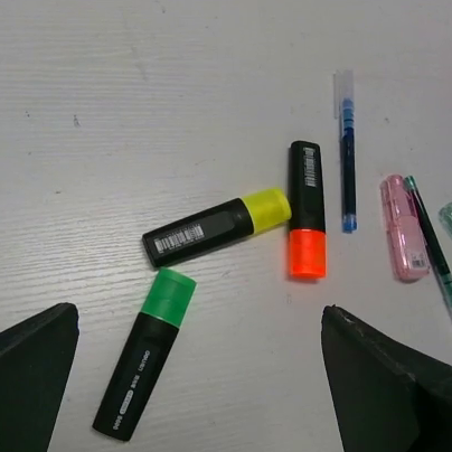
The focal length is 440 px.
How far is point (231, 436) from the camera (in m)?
0.281
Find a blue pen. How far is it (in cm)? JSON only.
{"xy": [341, 78], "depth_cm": 36.9}
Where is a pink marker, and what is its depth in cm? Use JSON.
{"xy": [406, 243], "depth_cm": 33.9}
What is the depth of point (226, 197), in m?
0.317
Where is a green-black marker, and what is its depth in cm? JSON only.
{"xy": [158, 322], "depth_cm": 26.8}
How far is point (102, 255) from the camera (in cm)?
28.4
